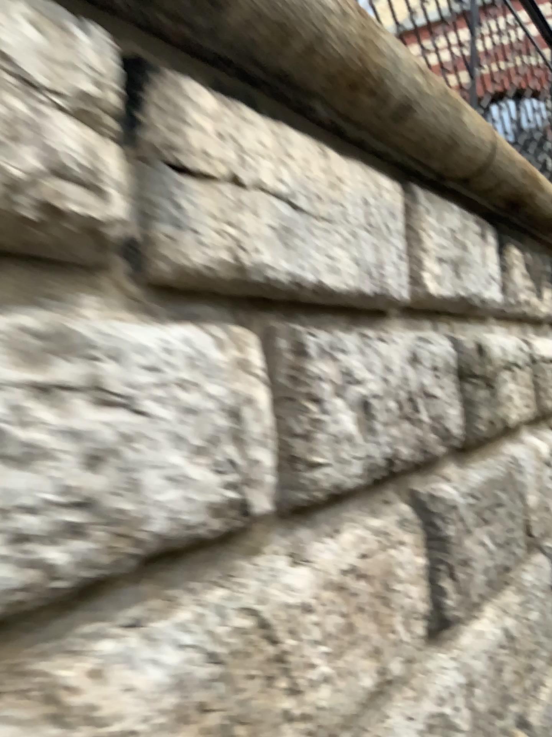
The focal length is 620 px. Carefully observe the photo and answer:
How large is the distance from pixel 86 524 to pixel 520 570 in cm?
174

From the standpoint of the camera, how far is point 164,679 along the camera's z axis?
814mm

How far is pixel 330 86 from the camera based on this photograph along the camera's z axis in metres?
1.27

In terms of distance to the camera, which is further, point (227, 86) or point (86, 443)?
point (227, 86)

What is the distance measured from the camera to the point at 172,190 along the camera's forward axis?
96 cm

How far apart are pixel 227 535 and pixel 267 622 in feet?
0.53

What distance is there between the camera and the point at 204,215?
100 cm

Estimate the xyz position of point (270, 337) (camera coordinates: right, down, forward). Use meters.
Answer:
(-0.01, -0.05, 1.19)

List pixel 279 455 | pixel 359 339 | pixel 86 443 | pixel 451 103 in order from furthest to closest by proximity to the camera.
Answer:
pixel 451 103 > pixel 359 339 > pixel 279 455 > pixel 86 443

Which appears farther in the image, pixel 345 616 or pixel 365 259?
pixel 365 259

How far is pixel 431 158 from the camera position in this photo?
1.79 metres

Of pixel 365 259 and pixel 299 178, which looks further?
pixel 365 259

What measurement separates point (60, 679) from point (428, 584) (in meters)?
1.06

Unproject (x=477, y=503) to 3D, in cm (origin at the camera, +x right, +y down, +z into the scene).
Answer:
(64, 45, 196)

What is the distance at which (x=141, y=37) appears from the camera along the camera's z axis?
1029 mm

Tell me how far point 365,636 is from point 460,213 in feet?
4.57

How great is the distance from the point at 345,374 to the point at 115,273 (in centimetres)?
55

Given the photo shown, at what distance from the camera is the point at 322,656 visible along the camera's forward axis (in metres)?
1.11

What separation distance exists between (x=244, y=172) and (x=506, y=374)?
148 cm

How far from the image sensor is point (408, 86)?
1.40 metres

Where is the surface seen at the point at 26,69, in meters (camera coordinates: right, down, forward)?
(-0.29, -0.34, 0.73)

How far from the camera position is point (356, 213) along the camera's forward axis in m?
1.40

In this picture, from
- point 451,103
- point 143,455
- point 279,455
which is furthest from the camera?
point 451,103
